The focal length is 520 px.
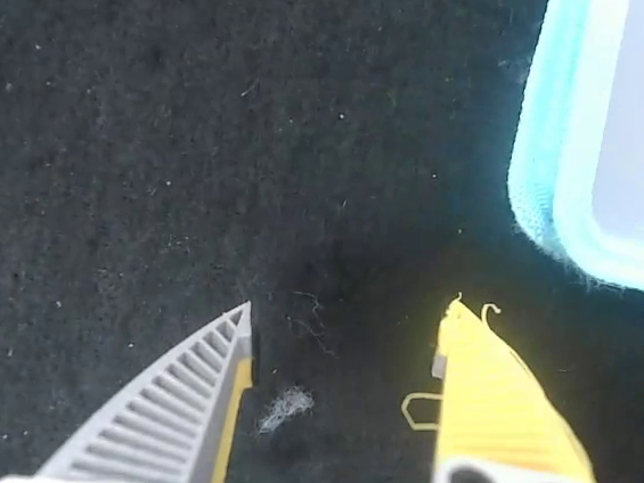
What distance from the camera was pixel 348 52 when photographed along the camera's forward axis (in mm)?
148

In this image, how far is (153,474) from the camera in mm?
76

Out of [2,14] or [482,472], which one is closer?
[482,472]

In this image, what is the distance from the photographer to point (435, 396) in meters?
0.15

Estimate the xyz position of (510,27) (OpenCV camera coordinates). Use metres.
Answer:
(0.054, -0.061, 0.151)

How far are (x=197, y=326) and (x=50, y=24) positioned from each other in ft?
0.30

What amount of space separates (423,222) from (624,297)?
65 mm

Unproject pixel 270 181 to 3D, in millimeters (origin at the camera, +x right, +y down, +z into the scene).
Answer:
(-15, -17, 148)

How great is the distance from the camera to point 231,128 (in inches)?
5.77

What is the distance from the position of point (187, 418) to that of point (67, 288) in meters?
0.08

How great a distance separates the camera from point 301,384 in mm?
152

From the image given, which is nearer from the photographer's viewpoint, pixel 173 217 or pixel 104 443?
pixel 104 443

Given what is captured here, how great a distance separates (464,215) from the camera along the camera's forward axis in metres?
0.15

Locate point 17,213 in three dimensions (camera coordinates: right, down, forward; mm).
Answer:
(-85, -8, 143)

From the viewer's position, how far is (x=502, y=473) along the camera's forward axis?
0.259ft

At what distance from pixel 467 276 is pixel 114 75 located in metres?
0.12

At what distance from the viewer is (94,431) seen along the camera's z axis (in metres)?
0.08

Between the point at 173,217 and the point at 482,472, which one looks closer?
the point at 482,472

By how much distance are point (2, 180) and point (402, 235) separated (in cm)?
11.3

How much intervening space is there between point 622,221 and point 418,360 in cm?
7.3

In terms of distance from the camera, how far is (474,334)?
0.12m
